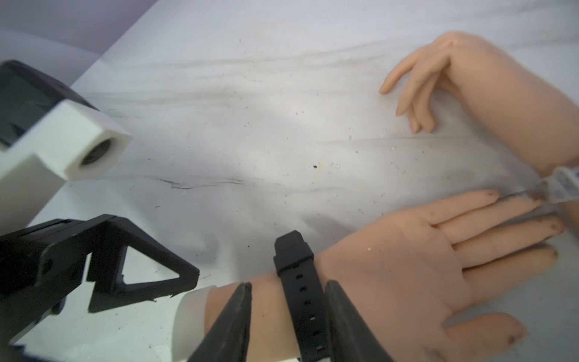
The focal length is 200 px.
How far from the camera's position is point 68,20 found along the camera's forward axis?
40.0 cm

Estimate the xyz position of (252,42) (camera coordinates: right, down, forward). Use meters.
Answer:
(-0.052, -0.193, 0.313)

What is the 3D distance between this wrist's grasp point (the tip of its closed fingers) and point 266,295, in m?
0.030

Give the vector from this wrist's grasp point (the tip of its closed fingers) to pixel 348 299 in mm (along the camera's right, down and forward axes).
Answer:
(24, -6, -16)

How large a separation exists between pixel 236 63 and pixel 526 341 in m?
0.386

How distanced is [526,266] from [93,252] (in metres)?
0.299

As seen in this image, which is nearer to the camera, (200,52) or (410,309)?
(410,309)

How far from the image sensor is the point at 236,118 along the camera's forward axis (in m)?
0.262

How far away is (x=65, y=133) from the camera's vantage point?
3.64 inches

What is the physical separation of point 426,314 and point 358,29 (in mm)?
296

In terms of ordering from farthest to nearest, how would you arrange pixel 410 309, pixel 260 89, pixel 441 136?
pixel 260 89
pixel 441 136
pixel 410 309

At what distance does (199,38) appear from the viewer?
1.160 ft

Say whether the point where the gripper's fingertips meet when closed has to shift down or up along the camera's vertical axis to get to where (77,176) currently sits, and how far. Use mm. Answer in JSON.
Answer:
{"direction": "up", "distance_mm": 51}

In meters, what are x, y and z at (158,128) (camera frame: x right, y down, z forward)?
(-0.185, -0.066, 0.294)

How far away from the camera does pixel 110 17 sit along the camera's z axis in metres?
0.443

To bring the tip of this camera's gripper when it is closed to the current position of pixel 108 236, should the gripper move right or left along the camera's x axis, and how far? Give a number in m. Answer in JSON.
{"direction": "left", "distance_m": 0.135}

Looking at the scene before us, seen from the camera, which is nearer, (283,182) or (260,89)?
(283,182)

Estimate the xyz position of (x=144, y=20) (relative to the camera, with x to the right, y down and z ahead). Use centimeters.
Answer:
(-30.4, -31.5, 43.5)

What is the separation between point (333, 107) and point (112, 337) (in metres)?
0.315

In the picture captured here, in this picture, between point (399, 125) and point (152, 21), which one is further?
point (152, 21)

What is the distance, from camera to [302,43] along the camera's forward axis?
0.283 m

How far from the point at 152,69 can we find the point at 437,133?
0.433 metres

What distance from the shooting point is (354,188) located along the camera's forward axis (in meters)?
0.192

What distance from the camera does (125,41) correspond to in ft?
1.381

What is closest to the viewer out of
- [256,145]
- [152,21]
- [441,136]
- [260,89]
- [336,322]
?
[336,322]

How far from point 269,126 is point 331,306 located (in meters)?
0.197

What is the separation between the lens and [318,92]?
0.801 feet
